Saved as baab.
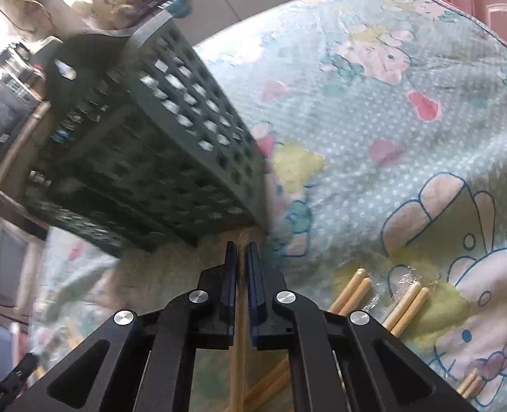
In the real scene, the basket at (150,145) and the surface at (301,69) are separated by 0.189 meters, point to point.
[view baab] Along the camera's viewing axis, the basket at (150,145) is 0.090 meters out.
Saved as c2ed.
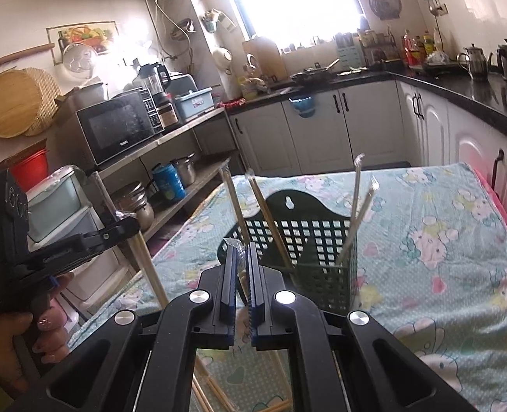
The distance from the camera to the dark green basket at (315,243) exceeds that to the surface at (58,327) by 0.181 meters.
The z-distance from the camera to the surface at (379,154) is 1.519 meters.
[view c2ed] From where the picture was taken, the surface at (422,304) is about 0.244 meters away.
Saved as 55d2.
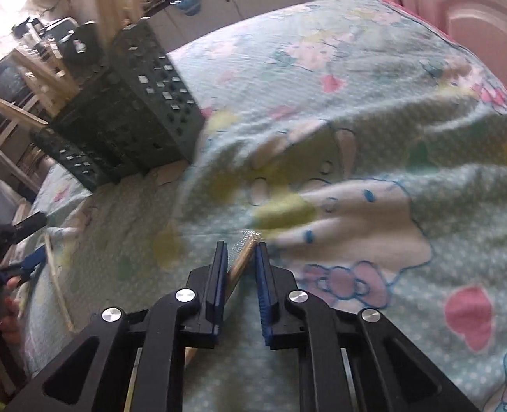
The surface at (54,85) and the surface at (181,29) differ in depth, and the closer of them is the surface at (54,85).
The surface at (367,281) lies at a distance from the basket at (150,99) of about 0.183 meters.
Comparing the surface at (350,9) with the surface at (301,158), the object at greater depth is the surface at (350,9).
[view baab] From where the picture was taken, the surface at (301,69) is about 0.210 meters away.
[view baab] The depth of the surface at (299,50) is 0.232 meters.
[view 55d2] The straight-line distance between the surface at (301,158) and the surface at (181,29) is 1.612 meters.
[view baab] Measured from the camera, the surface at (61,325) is 0.211 meters away.
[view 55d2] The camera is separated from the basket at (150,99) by 0.155 meters.
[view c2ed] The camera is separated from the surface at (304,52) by 1.772 meters.
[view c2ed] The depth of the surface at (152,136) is 1.148 meters.
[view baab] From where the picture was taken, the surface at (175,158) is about 0.097 meters away.
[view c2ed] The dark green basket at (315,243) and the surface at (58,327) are 0.312 meters apart.
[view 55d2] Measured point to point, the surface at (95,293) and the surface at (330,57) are 0.320 meters apart.
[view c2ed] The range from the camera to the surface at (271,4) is 1.659 meters.
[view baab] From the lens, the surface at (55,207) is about 0.134 meters away.
